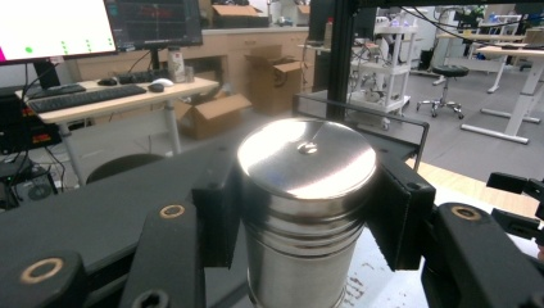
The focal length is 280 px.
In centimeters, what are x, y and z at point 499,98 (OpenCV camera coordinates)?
(287.4, -71.6, 349.5)

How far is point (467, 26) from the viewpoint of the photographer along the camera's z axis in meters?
4.43

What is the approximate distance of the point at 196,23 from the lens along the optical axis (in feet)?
5.51

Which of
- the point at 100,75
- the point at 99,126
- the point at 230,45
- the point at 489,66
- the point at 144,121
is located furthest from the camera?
the point at 489,66

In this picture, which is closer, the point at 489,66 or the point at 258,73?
the point at 258,73

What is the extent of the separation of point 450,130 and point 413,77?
2.33 meters

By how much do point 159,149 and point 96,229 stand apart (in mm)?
2100

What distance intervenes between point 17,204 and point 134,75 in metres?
0.79

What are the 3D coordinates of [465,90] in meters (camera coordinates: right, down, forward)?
(2.672, -0.892, 3.837)

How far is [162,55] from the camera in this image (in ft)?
5.74

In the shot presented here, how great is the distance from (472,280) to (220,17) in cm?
296.0

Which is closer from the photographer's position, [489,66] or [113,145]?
[113,145]

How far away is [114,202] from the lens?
0.823 feet

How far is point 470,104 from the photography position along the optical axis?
10.614 feet

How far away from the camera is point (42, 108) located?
1051 mm

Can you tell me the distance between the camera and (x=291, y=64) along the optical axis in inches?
109.93

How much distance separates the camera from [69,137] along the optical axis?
4.570 feet

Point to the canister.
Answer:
[306,193]
